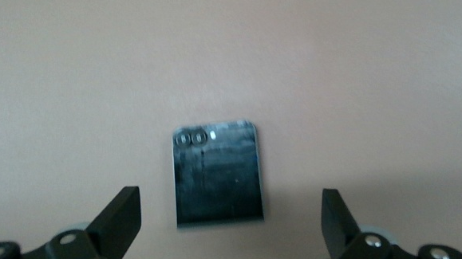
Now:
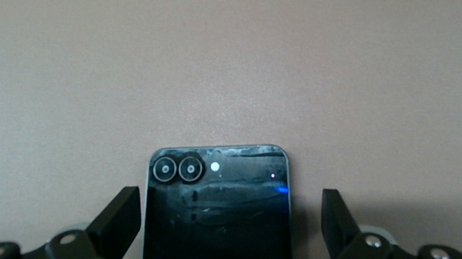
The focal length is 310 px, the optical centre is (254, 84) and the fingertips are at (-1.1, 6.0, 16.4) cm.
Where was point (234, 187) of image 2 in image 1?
[225, 147]
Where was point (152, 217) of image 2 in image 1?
[178, 171]
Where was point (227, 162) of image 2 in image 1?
[220, 133]
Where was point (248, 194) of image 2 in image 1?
[234, 151]
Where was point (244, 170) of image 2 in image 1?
[231, 137]
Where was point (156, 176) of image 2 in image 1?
[176, 145]
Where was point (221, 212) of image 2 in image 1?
[219, 163]
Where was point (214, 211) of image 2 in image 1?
[215, 162]
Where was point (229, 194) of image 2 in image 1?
[222, 152]
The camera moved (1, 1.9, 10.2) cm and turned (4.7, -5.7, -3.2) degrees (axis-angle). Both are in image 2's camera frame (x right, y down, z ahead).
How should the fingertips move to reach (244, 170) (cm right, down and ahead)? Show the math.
Same point in image 1: (231, 137)
Lens distortion: small, but there's too little parallax to triangulate reliably
Depth by eye ~ 15.1 cm
Right of the camera = (x - centre x) * depth / focal length = (244 - 254) * 15.1 / 310 = -0.5 cm
Down from the camera = (y - centre y) * depth / focal length = (170 - 84) * 15.1 / 310 = 4.2 cm
From the fingertips = (right, down, depth) - fingertips = (-0.5, 4.2, 15.1) - (-1.1, 6.0, 16.4) = (0.6, -1.8, -1.3) cm
Between the fingers? no
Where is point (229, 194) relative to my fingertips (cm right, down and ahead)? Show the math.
Same point in image 1: (222, 152)
Lens distortion: small, but there's too little parallax to triangulate reliably
Depth by eye ~ 14.7 cm
Right of the camera = (x - centre x) * depth / focal length = (229 - 254) * 14.7 / 310 = -1.2 cm
Down from the camera = (y - centre y) * depth / focal length = (194 - 84) * 14.7 / 310 = 5.2 cm
From the fingertips = (right, down, depth) - fingertips = (-1.2, 5.2, 14.7) - (-1.1, 6.0, 16.4) = (-0.1, -0.8, -1.7) cm
Between the fingers? yes
